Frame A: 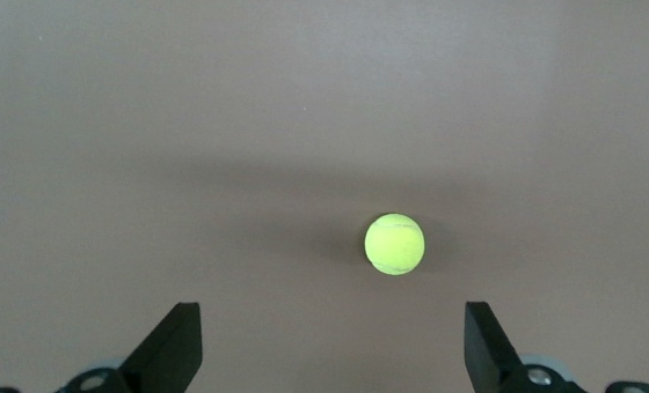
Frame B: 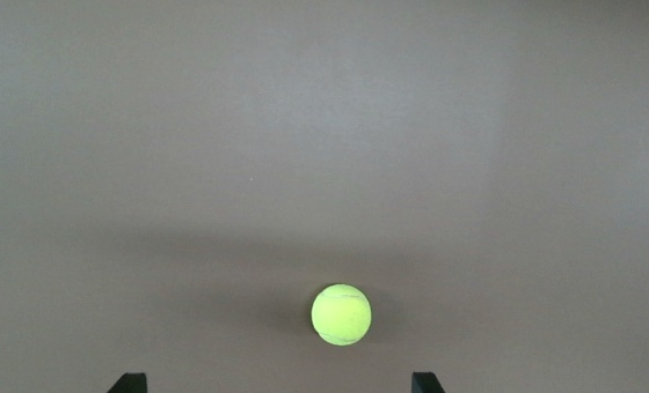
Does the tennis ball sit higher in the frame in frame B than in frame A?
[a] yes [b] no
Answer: b
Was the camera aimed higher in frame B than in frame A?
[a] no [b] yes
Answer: b
